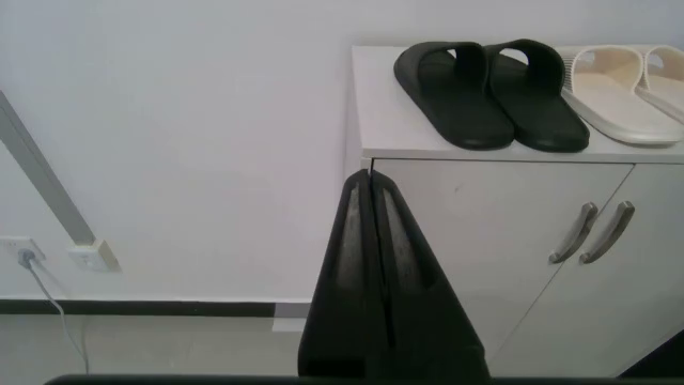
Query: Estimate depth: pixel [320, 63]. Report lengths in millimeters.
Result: 588 mm
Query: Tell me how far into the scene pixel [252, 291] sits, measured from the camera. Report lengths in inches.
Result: 39.0 in
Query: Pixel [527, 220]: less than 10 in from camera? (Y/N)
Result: N
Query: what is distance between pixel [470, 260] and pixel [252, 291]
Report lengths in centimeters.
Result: 70.9 cm
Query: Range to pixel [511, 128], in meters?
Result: 0.340 m
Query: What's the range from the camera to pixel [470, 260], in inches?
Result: 17.5 in
